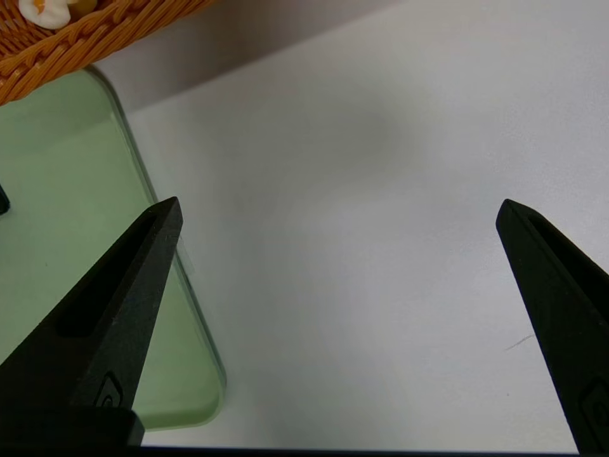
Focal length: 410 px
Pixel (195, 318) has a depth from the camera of 0.289 metres.
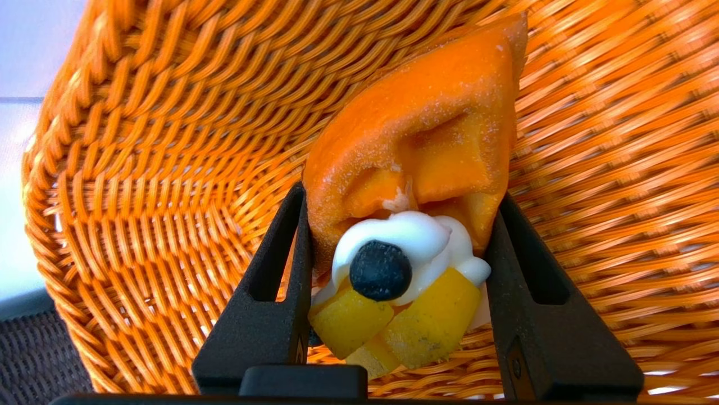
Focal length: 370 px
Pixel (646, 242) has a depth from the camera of 0.119 metres.
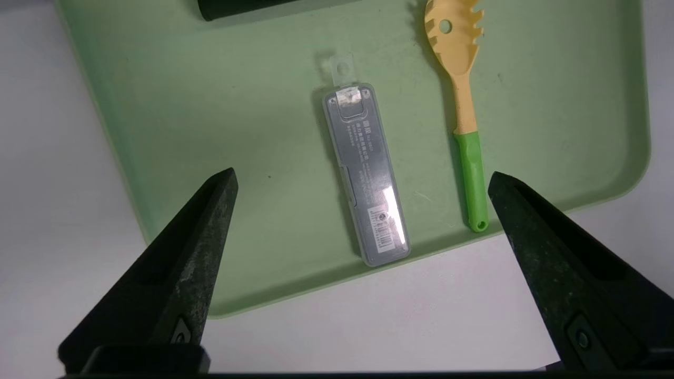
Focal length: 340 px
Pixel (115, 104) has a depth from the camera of 0.217 metres.
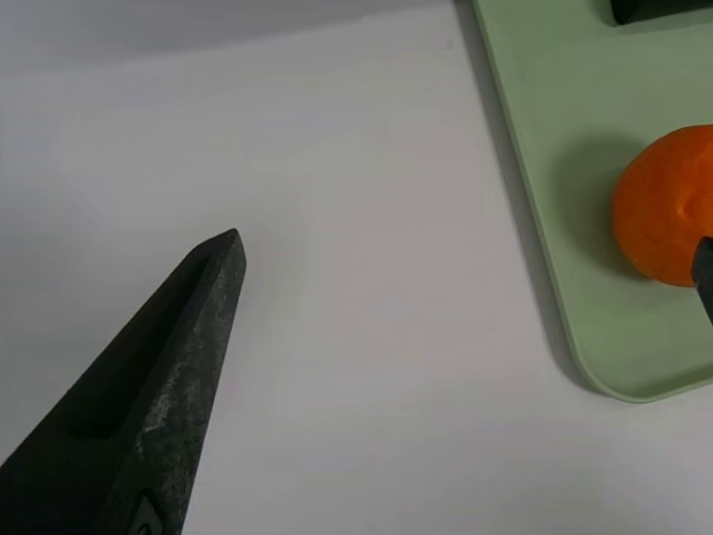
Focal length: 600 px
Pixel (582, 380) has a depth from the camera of 0.288 metres.
